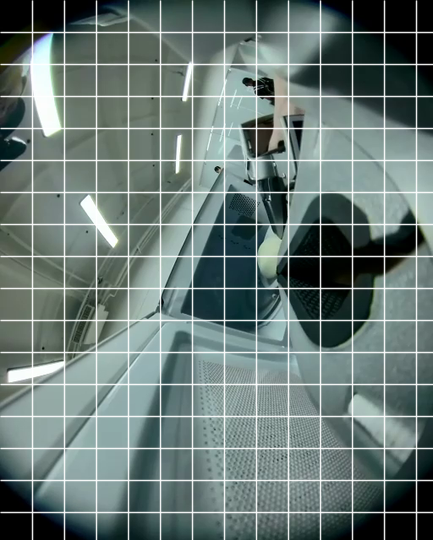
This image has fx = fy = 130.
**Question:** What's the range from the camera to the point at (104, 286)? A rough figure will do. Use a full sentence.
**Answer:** From the lens, the point at (104, 286) is about 249 centimeters away.

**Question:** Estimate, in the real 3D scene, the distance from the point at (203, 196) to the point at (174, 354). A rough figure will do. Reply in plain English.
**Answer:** Straight-line distance, the point at (203, 196) to the point at (174, 354): 532 centimeters.

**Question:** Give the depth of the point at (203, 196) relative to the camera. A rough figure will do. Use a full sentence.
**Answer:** The distance from the camera to the point at (203, 196) is 449 centimeters.

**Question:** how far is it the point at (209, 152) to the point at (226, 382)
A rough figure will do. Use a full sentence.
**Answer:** The direct distance between the point at (209, 152) and the point at (226, 382) works out to 521 centimeters.

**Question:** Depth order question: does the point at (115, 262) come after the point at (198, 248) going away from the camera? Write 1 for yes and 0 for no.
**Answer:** 1

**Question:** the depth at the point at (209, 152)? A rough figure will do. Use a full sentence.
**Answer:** The point at (209, 152) lies at roughly 337 centimeters from the camera.

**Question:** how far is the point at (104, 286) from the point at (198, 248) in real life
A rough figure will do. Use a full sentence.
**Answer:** The distance from the point at (198, 248) to the point at (104, 286) is 352 centimeters.

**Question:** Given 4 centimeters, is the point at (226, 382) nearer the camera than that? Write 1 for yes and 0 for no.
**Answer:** 0

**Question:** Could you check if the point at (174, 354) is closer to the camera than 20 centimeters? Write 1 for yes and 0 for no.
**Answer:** 1

